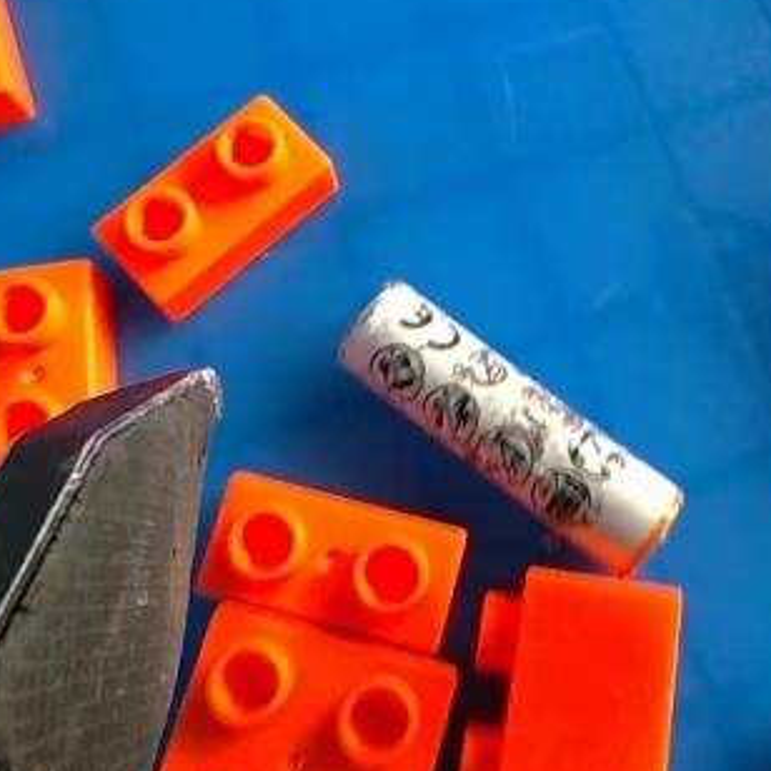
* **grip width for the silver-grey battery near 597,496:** 1.3 cm.
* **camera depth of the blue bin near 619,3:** 16.4 cm.
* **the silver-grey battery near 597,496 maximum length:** 4.8 cm.
